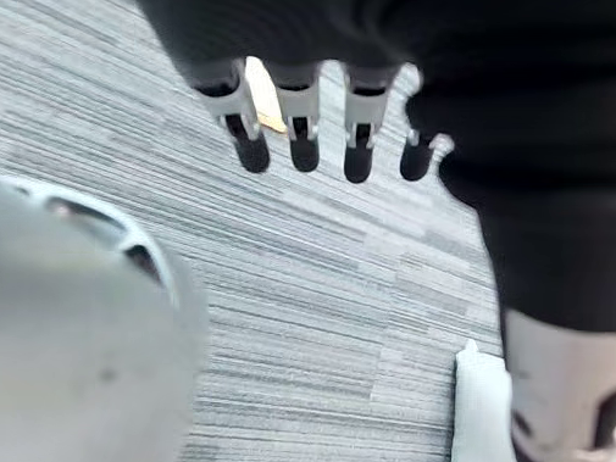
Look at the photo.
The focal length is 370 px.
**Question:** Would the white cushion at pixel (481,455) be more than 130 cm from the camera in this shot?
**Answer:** no

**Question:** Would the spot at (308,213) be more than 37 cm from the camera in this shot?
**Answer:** yes

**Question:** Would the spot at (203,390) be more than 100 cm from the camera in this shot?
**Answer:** no

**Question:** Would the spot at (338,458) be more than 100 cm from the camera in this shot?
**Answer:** no

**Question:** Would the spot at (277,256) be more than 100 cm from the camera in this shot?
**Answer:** no

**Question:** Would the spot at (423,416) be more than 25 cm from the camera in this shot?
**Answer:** yes

